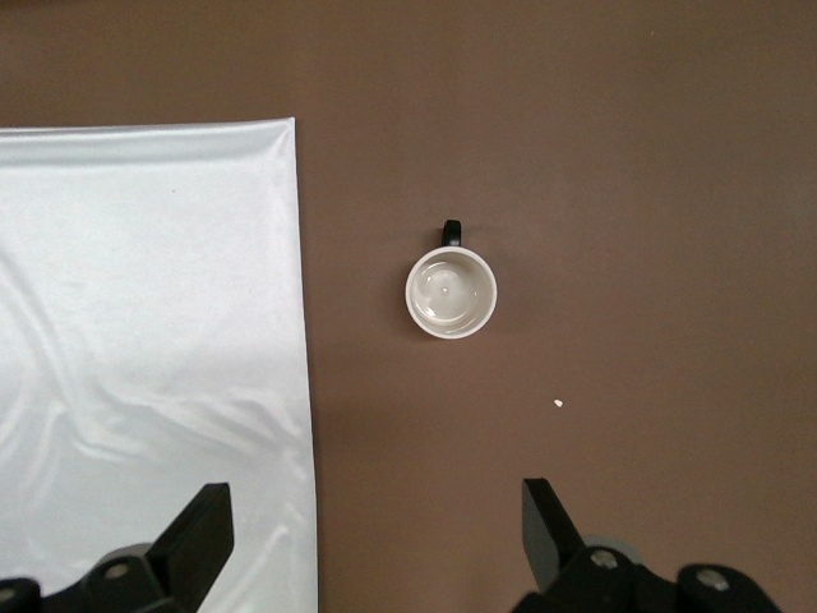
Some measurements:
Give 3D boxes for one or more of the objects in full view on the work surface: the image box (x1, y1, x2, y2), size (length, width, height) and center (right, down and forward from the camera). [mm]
- white mug: [406, 220, 497, 340], [116, 101, 47], [44, -21, 569] mm

